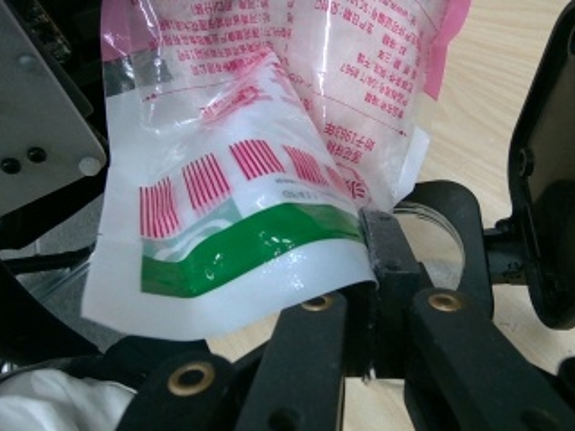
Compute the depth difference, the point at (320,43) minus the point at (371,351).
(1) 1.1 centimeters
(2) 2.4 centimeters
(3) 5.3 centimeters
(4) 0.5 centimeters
3

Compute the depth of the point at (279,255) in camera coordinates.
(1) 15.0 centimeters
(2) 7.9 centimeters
2

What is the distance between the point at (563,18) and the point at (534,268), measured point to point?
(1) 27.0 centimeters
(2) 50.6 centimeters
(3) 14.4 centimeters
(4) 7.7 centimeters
4

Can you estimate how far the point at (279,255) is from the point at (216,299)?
1.5 centimeters

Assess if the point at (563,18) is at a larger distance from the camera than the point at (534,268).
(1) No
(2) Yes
1

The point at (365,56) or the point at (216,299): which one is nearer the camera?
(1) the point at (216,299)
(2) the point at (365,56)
1

